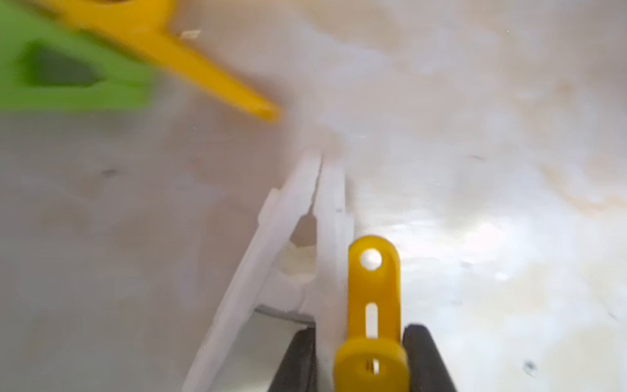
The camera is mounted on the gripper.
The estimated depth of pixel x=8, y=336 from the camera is 104 millimetres.
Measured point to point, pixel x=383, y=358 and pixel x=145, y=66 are 70 millimetres apart.
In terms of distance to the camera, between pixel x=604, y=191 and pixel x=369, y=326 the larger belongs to pixel x=604, y=191.
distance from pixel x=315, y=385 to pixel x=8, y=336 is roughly 67 millimetres
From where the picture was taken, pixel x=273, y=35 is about 95 millimetres away.
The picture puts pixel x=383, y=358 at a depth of 77 millimetres.
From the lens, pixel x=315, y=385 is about 89 millimetres away.
